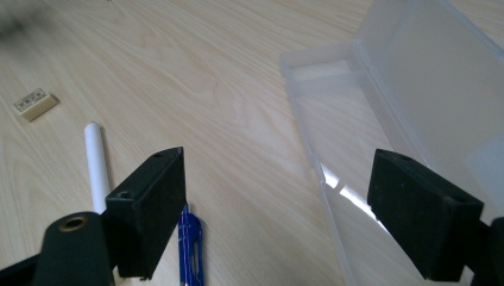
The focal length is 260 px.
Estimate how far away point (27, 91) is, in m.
0.287
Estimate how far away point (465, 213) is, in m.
0.063
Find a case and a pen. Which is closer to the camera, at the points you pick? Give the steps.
Case: pixel (380, 119), depth ~ 21.9 cm
Pen: pixel (191, 247), depth ~ 16.8 cm
Depths: 16.8 < 21.9
Answer: pen
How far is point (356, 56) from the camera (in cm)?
26.0
